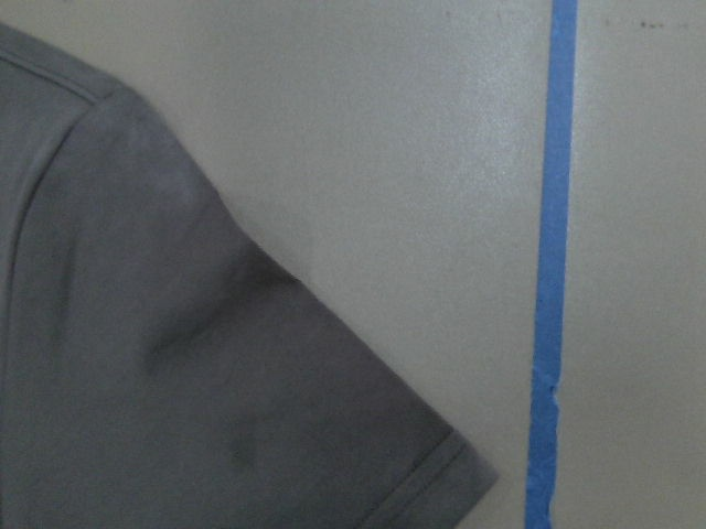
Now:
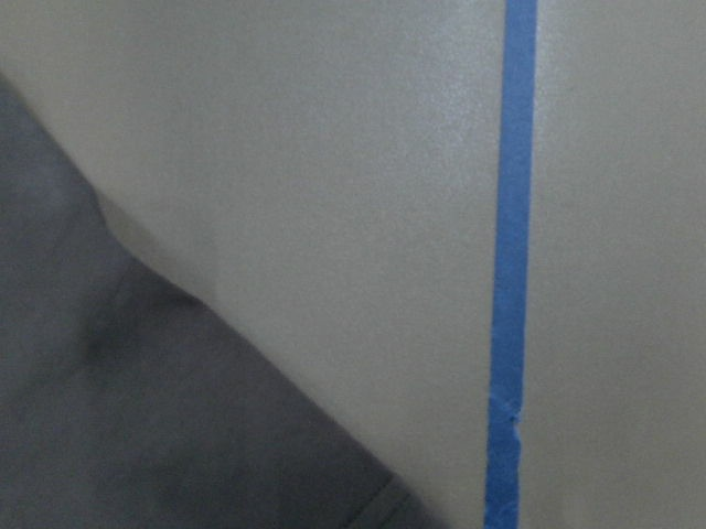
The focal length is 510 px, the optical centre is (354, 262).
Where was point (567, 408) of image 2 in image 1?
[598, 380]
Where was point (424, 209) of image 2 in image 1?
[480, 215]
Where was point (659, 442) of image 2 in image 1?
[675, 412]
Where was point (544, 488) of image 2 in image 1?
[578, 446]
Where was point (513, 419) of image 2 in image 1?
[552, 388]
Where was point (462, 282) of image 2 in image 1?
[511, 275]
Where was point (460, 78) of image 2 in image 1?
[512, 112]
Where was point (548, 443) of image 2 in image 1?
[582, 408]
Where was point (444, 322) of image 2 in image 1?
[496, 306]
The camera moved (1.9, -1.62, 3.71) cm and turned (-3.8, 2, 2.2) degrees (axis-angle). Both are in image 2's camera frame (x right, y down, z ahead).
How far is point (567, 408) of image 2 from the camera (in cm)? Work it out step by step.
Match in image 1: (598, 380)
Lens distortion: small
Corrected for the turn = (598, 380) rotated by (3.8, -2, -2.2) degrees = (577, 334)
Parallax in y = 334 - 408 = -74 px
Pixels from centre = 334 - 262 = 72 px
Depth = (focal length × move down - pixels from centre × move ahead) / parallax = (510 × (-1.62) - 72 × 3.71) / (-74) = (-826.2 - 267.12) / (-74) = -1093.32 / (-74) = 14.8 cm
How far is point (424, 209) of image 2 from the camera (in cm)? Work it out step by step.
Match in image 1: (480, 215)
Lens distortion: small
Corrected for the turn = (480, 215) rotated by (3.8, -2, -2.2) degrees = (460, 177)
Parallax in x = 460 - 424 = 36 px
Pixels from centre = 460 - 354 = 106 px
Depth = (focal length × move right - pixels from centre × move ahead) / parallax = (510 × 1.9 - 106 × 3.71) / 36 = (969 - 393.26) / 36 = 575.74 / 36 = 16.0 cm
